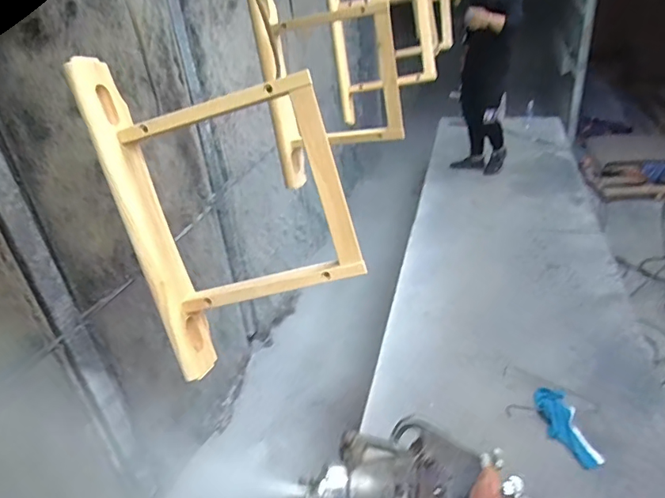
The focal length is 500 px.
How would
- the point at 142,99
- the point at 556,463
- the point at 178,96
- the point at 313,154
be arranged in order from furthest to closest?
the point at 178,96
the point at 142,99
the point at 556,463
the point at 313,154

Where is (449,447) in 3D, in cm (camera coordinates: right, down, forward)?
(7.0, 12.0, 30.1)

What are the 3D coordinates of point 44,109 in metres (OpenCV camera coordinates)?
(-0.841, -0.409, 1.460)

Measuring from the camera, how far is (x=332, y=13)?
1557 millimetres

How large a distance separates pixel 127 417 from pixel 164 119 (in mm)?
1521

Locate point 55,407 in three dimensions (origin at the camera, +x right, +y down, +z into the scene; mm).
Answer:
(-883, 506, 1593)

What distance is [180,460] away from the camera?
2.204 meters

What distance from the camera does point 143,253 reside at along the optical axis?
2.340 ft

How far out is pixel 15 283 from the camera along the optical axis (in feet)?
4.626

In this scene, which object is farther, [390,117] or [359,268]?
[390,117]

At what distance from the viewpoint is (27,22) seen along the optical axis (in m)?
1.344

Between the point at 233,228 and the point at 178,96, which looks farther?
the point at 233,228

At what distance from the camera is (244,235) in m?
2.686

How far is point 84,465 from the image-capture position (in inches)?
67.09

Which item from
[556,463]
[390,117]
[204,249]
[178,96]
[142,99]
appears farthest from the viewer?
[204,249]

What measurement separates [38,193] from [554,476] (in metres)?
1.806

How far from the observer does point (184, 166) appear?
2098mm

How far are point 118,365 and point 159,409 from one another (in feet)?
1.017

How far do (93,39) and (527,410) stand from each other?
75.63 inches

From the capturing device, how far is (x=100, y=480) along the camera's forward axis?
1.780 meters

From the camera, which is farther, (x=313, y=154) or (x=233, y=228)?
(x=233, y=228)

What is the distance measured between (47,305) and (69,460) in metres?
0.538

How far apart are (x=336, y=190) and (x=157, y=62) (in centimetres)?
152.6
